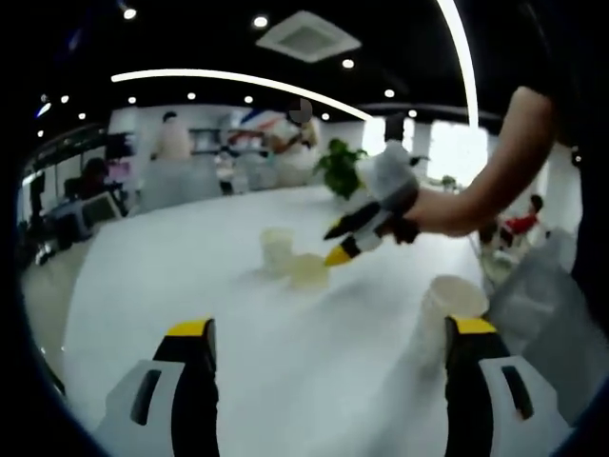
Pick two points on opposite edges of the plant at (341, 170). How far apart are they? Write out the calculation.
True span ≈ 20.4 cm
Endpoints: (331, 190), (354, 149)
Apparent span = √((354 − 331)² + (190 − 149)²) = 47 px
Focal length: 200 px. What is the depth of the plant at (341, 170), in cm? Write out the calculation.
Distance from the camera = focal length × true span / apparent span = 200 × 20.4 / 47 = 86.8 cm
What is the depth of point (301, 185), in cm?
155.3
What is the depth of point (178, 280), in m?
0.311
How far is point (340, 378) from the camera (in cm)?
18.5
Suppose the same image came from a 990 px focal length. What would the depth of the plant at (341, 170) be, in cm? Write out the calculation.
Distance from the camera = focal length × true span / apparent span = 990 × 20.4 / 47 = 429.7 cm
